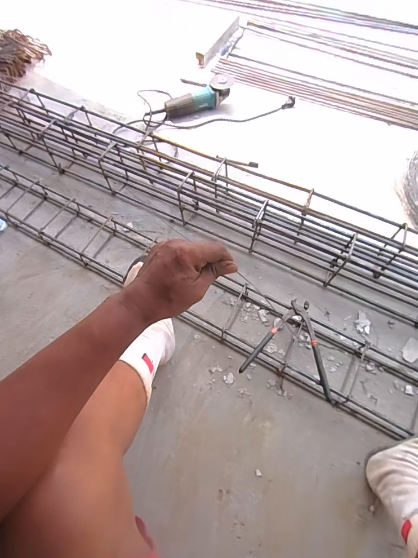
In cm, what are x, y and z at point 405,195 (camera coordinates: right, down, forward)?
(64.3, -27.2, 102.4)

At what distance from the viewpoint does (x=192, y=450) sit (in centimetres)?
68.2

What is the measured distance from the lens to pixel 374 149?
1.17 metres

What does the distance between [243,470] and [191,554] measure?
0.17 m

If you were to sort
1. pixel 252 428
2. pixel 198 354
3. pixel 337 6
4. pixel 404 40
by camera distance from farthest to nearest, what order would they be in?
pixel 337 6, pixel 404 40, pixel 198 354, pixel 252 428

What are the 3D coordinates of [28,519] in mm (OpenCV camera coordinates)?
(-155, 207, 269)

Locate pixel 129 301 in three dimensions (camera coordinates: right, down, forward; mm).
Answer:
(-80, 22, 316)

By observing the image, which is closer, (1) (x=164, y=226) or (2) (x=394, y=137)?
(1) (x=164, y=226)

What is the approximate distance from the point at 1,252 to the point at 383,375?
111.6 centimetres

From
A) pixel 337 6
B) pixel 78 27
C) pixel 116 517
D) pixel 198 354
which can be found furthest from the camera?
pixel 337 6

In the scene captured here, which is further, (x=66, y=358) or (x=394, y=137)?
(x=394, y=137)

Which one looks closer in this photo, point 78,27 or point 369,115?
point 369,115

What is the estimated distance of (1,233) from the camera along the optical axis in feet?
3.25

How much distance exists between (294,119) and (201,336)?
3.228 ft

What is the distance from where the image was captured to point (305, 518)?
628 millimetres

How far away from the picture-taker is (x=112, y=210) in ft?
3.35

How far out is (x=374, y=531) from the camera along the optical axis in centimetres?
61.3

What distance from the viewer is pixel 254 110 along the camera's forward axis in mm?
1271

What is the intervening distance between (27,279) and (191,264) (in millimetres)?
764

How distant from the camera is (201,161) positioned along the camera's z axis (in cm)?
113.7

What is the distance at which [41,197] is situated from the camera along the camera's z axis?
104.3 centimetres

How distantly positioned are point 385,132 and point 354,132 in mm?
106

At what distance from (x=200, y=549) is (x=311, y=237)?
748 mm
